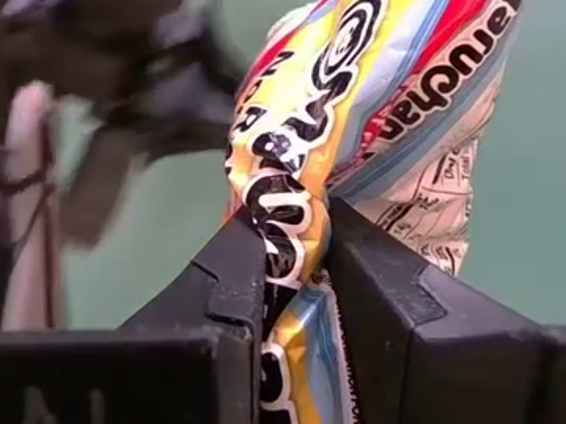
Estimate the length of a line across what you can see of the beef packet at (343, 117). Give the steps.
Actual size ≈ 5.2 cm
Endpoints: (243, 84), (474, 161)
Apparent size = √((474 - 243)² + (161 - 84)²) = 243 px
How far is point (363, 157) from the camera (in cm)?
9.8
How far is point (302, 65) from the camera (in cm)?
10.3
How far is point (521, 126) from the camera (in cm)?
21.4
